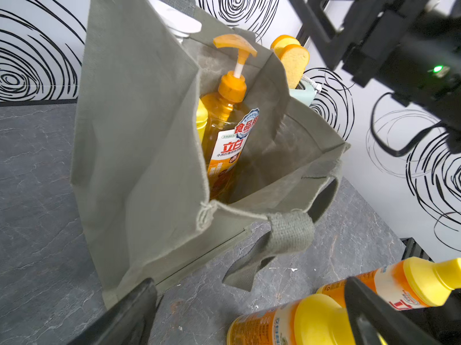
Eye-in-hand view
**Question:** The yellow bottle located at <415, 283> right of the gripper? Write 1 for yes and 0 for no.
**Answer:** 1

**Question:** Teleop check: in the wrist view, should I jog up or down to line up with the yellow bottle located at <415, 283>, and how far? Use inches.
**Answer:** Down by 5.3 in.

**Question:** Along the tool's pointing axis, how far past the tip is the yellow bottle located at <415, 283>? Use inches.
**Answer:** Roughly 3.7 in.

